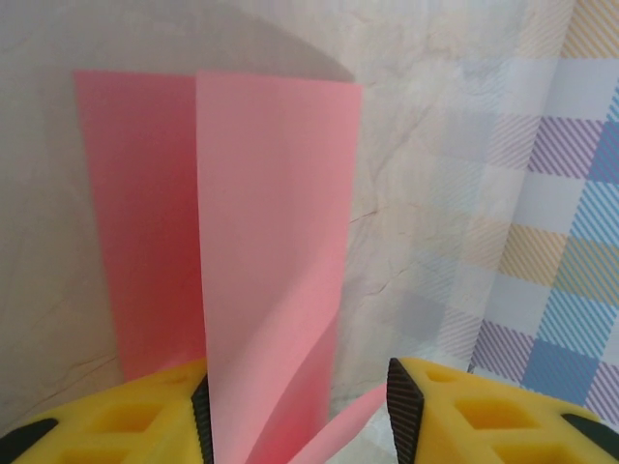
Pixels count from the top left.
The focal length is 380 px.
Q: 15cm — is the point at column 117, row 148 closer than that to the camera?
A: Yes.
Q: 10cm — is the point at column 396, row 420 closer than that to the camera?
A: Yes.
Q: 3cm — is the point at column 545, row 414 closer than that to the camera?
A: No.
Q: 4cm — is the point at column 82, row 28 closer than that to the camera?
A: No.
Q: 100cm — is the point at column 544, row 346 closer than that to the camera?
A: Yes.
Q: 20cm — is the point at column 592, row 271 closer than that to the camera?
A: No.
